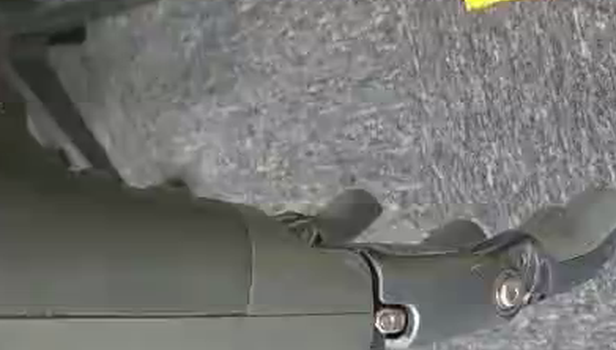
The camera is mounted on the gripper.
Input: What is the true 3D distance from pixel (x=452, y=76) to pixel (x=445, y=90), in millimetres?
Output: 16 mm or so.
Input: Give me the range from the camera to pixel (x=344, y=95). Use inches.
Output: About 28.7 in from the camera.
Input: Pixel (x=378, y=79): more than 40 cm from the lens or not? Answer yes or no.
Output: Yes
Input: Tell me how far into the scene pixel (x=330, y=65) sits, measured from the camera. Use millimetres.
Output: 735 mm or so.
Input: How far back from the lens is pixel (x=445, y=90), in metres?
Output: I'd estimate 0.641 m.
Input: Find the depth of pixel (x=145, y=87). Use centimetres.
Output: The camera is 96.2 cm from pixel (x=145, y=87).
